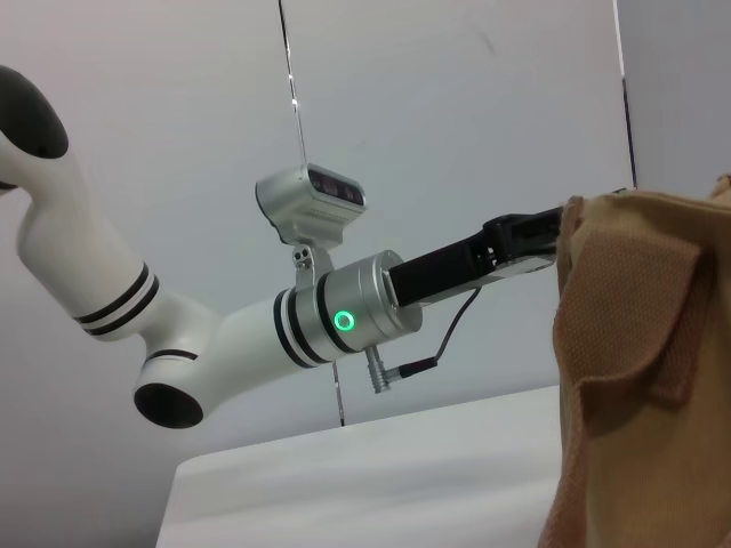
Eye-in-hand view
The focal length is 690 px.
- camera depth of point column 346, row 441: 0.810 m
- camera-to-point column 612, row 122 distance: 0.849 m
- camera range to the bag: 0.284 m
